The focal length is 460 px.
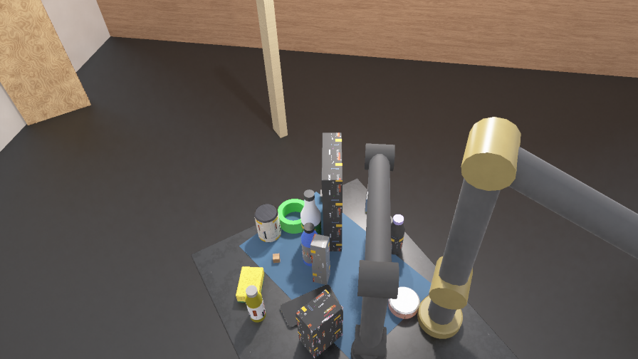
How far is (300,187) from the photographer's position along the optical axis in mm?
2616

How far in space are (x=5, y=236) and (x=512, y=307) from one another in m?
2.565

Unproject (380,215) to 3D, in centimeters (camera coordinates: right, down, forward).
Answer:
(13.6, 7.9, 102.1)

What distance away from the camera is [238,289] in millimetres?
1326

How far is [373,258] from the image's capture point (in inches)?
36.41

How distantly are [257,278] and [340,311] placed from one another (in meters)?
0.309

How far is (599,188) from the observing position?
2.545m

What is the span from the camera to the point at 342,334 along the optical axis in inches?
49.36

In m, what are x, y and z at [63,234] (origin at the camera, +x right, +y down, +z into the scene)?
(-1.348, 0.291, 2.440)

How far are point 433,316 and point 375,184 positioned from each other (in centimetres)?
40.8

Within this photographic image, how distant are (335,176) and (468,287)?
0.427 meters

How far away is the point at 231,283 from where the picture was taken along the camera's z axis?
1382 millimetres

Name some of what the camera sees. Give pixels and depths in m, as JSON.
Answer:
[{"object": "box", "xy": [332, 189], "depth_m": 1.235}, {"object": "bottle", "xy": [255, 304], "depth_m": 1.225}]

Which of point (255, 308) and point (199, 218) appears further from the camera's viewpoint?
point (199, 218)

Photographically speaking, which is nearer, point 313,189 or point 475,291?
point 475,291

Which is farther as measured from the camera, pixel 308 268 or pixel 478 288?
pixel 478 288

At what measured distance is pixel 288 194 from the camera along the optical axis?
101.68 inches

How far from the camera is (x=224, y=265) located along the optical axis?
1427 mm
